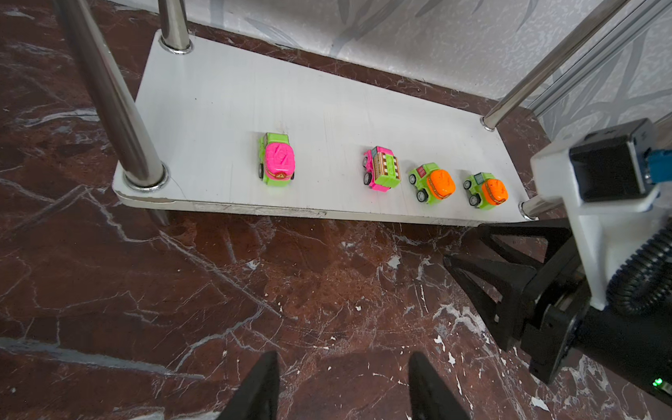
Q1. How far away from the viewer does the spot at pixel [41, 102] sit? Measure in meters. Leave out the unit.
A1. 0.289

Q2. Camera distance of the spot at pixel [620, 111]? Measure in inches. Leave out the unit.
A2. 23.1

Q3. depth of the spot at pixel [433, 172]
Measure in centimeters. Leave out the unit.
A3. 29.5

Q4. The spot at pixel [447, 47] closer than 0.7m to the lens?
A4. Yes.

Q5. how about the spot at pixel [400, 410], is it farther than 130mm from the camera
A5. Yes.

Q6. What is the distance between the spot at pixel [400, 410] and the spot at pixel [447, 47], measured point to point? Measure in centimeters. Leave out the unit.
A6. 61.2

